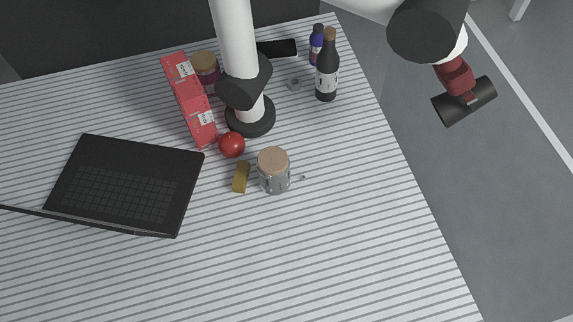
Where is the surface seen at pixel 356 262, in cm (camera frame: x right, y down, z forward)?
(15.7, 22.7, 95.9)

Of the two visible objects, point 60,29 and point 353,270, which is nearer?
point 353,270

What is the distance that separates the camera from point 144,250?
0.99m

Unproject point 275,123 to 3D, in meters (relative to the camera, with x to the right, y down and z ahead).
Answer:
(-0.028, -0.101, 1.158)

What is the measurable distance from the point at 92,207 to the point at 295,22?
2.650 feet

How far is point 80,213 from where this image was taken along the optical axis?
1031 mm

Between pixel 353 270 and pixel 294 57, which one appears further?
pixel 294 57

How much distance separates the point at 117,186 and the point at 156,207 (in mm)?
123

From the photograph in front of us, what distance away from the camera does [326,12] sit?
7.524 ft

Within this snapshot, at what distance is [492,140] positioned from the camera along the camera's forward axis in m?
1.13

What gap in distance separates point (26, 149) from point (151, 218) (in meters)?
0.43

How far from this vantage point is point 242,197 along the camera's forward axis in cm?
105.0

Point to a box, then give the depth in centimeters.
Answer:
[190,99], 95.3 centimeters

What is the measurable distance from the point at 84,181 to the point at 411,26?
856 mm

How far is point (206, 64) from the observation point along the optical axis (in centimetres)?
112.0

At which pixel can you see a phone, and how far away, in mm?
(278, 49), 1284 mm

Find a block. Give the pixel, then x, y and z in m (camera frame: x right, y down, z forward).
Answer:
(240,177), at (-0.111, 0.040, 1.045)

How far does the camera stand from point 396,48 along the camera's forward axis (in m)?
0.67

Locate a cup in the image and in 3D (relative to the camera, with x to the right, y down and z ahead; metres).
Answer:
(458, 106), at (0.308, -0.098, 0.770)

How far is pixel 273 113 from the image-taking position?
1.13 metres

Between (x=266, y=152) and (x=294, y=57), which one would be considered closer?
(x=266, y=152)
